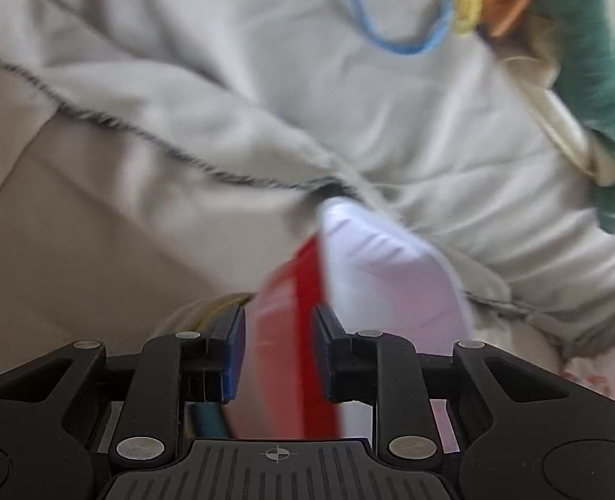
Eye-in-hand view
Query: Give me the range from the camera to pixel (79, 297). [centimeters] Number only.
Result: 30.0
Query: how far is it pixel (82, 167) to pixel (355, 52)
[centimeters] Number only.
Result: 33.8
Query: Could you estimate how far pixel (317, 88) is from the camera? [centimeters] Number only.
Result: 54.0
